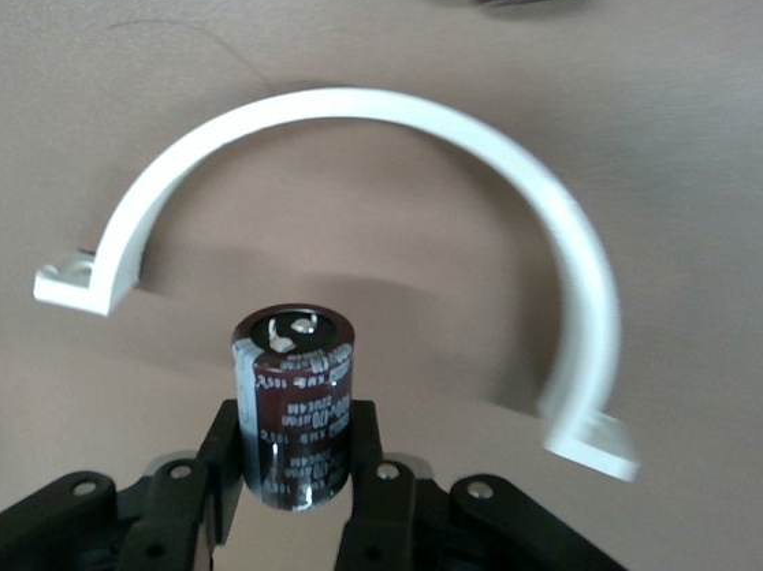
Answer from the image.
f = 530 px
Is the electrolytic capacitor narrow enough for a parallel gripper with a 4.3 cm stroke? -> yes
As the camera sees it, how much left or right, up or down, and forward or back does the electrolytic capacitor at (294, 403) need to travel to get to the white curved clamp at (360, 104)? I need it in cm. -> right 2 cm, then up 7 cm, then forward 1 cm
